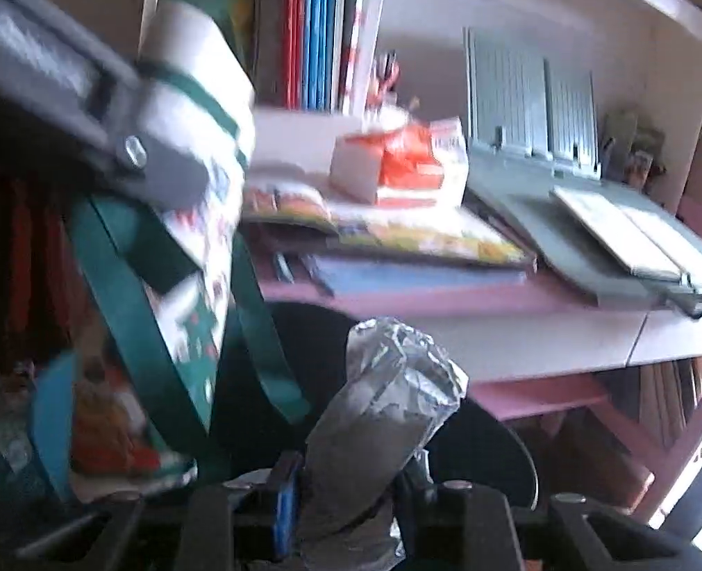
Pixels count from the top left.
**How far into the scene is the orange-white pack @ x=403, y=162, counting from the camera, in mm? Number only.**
514

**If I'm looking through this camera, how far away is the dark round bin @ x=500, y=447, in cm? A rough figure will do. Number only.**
27

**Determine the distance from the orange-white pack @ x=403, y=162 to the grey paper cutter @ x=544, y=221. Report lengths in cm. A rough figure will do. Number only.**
19

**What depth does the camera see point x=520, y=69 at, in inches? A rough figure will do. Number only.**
32

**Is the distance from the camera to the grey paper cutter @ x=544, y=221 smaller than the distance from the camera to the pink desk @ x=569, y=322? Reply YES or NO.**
NO

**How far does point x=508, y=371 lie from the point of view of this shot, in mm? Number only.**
476

